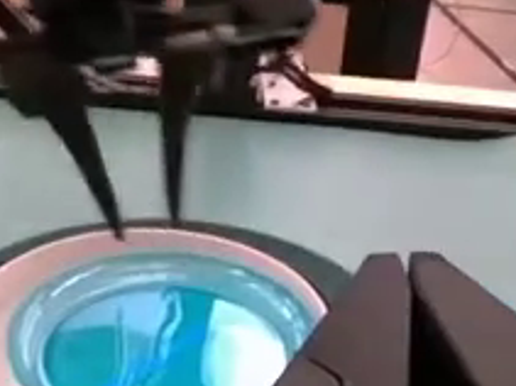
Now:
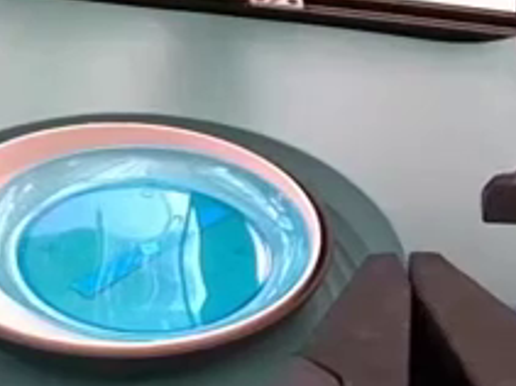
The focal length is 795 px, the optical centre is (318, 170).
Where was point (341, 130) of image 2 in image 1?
[353, 230]
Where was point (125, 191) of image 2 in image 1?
[146, 295]
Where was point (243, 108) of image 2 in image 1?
[262, 212]
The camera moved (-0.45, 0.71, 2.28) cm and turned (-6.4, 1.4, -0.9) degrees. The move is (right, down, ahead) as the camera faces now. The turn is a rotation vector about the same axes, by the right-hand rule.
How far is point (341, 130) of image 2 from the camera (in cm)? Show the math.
In image 1: (353, 230)
Lens distortion: small
Without the rotation = (353, 230) rotated by (6.4, -1.4, 0.9) degrees = (333, 141)
Shift in y = 141 − 130 = 11 px
Pixels from centre = 141 − 170 = -29 px
Depth = (focal length × move down − pixels from centre × move ahead) / shift = (795 × 0.71 − (-29) × 2.28) / 11 = (564.45 − (-66.12)) / 11 = 630.57 / 11 = 57.3 cm
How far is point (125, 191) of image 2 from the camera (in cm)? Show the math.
In image 1: (146, 295)
Lens distortion: small
Without the rotation = (146, 295) rotated by (6.4, -1.4, 0.9) degrees = (126, 203)
Shift in y = 203 − 191 = 12 px
Pixels from centre = 203 − 170 = 33 px
Depth = (focal length × move down − pixels from centre × move ahead) / shift = (795 × 0.71 − 33 × 2.28) / 12 = (564.45 − 75.24) / 12 = 489.21 / 12 = 40.8 cm
